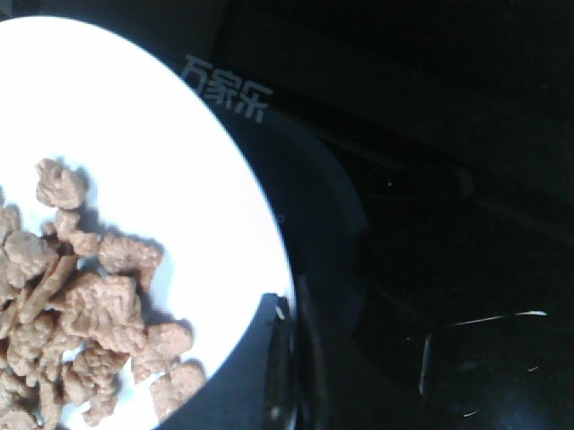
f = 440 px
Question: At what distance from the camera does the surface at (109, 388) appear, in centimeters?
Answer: 14.9cm

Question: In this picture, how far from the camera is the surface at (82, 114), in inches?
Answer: 5.7in

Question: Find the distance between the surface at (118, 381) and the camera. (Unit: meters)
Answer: 0.151m

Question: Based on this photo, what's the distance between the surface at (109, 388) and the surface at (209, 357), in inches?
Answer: 1.5in

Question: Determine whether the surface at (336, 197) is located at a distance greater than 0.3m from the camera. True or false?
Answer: false

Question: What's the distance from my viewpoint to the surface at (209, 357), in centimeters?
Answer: 13.8cm

